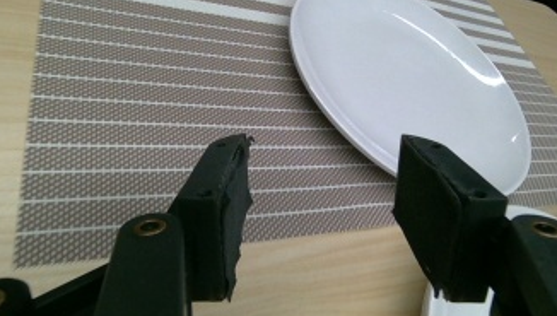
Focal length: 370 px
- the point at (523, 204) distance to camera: 0.261 meters
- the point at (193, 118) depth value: 0.196 meters
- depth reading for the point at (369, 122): 0.238 meters
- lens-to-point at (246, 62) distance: 0.232 meters
